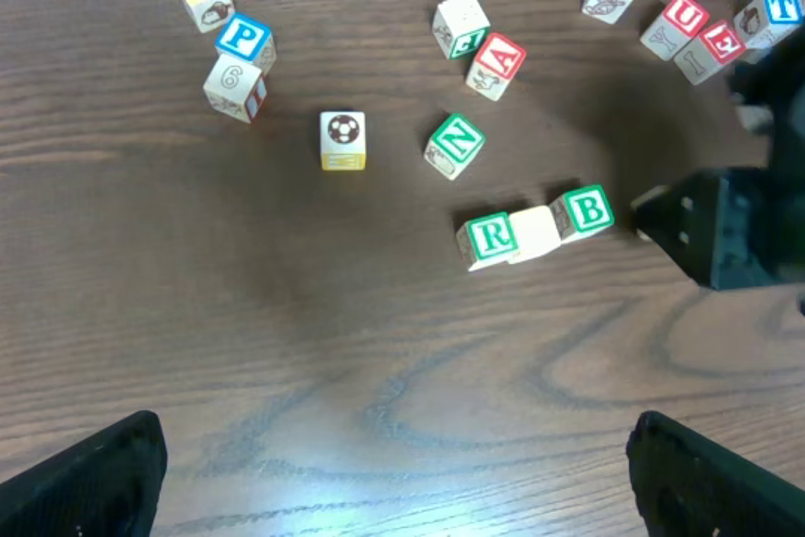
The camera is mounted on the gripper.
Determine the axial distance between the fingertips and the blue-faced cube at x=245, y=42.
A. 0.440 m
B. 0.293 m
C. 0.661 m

B. 0.293 m

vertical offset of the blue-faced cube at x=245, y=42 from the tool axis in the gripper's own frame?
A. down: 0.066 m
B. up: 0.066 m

B. up: 0.066 m

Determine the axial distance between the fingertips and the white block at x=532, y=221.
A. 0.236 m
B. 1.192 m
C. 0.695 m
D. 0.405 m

A. 0.236 m

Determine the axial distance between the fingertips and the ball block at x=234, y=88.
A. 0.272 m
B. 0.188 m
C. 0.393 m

A. 0.272 m

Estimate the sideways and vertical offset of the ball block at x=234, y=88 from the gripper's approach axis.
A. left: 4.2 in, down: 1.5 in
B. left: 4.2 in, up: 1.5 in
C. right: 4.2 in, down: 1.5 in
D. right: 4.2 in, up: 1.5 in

B. left: 4.2 in, up: 1.5 in

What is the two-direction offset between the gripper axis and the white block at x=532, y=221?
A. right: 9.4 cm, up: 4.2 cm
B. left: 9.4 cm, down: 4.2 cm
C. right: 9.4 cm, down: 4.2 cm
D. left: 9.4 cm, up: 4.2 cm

C. right: 9.4 cm, down: 4.2 cm

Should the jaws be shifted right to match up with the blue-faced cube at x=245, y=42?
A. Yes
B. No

B. No

